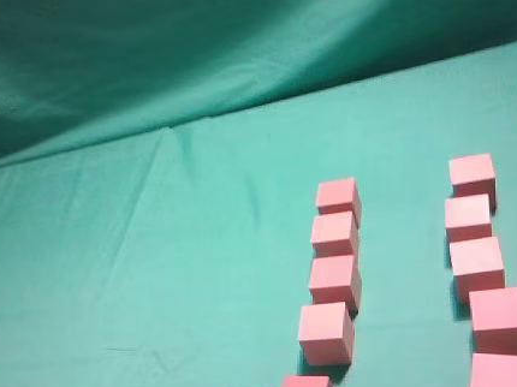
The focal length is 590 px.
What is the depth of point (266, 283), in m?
0.473
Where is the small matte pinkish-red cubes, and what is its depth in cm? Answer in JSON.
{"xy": [330, 333], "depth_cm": 38.2}
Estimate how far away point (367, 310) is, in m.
0.421
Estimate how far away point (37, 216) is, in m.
0.691
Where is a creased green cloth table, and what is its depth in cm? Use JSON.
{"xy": [47, 361], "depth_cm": 49.5}
